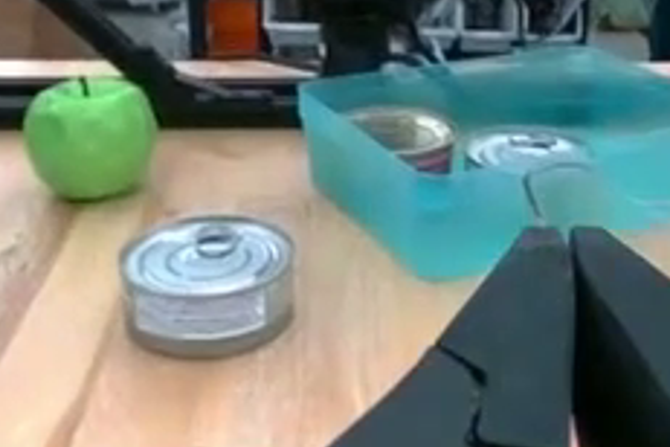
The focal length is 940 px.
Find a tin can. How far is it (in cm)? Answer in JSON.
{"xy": [210, 285], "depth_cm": 44.3}
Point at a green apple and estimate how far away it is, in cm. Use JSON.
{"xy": [88, 114], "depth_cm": 57.6}
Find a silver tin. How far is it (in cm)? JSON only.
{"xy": [511, 143], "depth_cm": 63.4}
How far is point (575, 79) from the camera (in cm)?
73.2
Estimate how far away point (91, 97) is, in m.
0.586
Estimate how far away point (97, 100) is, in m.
0.584
